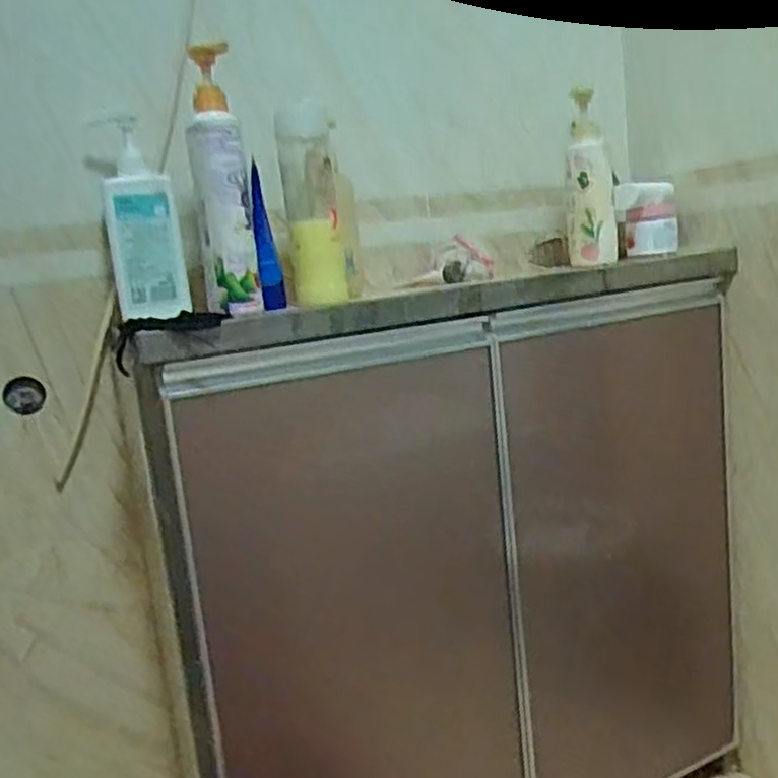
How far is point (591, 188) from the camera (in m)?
0.979
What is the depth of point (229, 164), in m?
0.754
